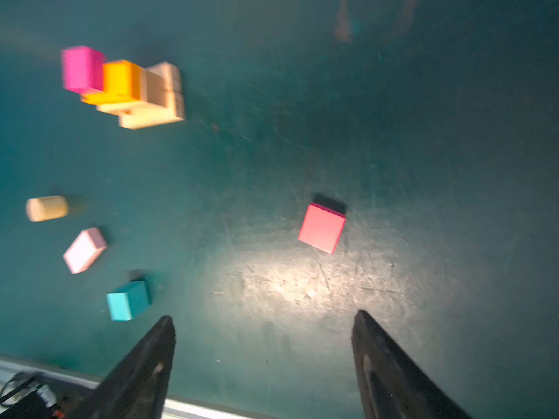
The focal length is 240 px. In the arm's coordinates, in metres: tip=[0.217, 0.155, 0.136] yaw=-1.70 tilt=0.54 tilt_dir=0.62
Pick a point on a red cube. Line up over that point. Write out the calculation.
Red cube: at (322, 228)
Spot straight below the gripper: (307, 244)
Gap right in the image ≈ 0.012 m
Gap up in the image ≈ 0.015 m
Image right, in the arm's axes = (cos(yaw), sin(yaw)) = (cos(-1.70), sin(-1.70)) = (-0.129, -0.992)
Image up, in the arm's axes = (-sin(yaw), cos(yaw)) = (0.992, -0.129)
Move = gap right · image right + gap up · image up = 0.012 · (-0.129, -0.992) + 0.015 · (0.992, -0.129) = (0.013, -0.014) m
Target = tip + move = (0.217, 0.155) + (0.013, -0.014) = (0.230, 0.141) m
Distance to move = √(0.013² + (-0.014)²) = 0.019 m
Already lined up (within 0.02 m)? 0.019 < 0.02, so yes
